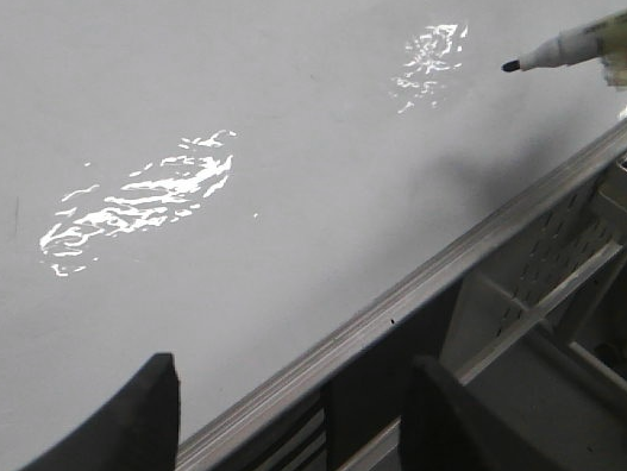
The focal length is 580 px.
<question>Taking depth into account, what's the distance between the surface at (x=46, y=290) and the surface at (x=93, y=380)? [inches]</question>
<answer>Roughly 1.7 inches in a straight line.</answer>
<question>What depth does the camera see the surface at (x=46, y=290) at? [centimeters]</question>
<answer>About 24.0 centimeters.</answer>
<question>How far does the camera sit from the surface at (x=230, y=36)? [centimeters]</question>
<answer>27.2 centimeters, roughly.</answer>
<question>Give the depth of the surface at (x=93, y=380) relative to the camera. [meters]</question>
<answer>0.251 meters.</answer>
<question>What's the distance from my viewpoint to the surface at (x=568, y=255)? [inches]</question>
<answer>Looks like 29.0 inches.</answer>
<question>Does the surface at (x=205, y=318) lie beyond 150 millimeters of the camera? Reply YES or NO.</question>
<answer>YES</answer>
